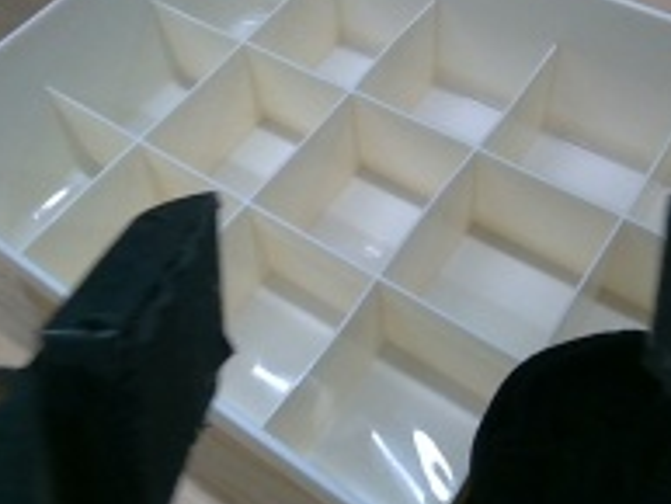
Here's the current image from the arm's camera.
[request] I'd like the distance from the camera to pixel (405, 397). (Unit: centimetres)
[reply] 27.7 centimetres.
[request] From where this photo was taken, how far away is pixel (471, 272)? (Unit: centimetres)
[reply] 29.7 centimetres.
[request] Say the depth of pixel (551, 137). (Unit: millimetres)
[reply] 327 millimetres.
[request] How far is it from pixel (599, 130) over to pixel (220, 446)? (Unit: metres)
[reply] 0.198 metres.
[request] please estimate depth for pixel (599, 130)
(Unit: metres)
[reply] 0.312 metres.
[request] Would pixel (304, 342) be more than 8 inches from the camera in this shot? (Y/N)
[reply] Y.
